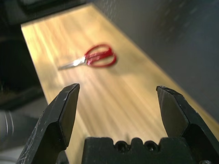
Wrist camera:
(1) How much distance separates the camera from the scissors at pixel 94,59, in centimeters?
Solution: 37.7
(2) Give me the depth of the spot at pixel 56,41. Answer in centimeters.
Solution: 42.6
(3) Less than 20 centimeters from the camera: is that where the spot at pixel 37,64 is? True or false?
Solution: false
